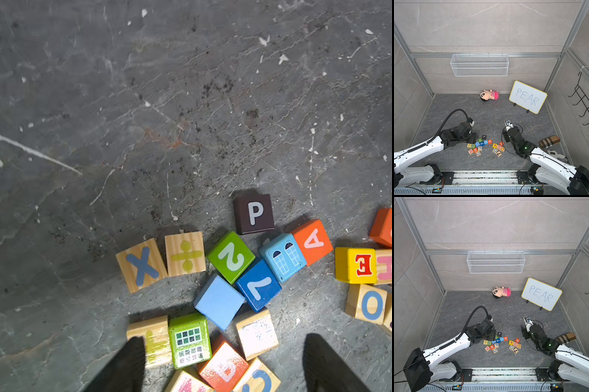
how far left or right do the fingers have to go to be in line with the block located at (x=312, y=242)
Right: 7.7 cm

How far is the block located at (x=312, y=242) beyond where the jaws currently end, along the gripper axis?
12.1 cm

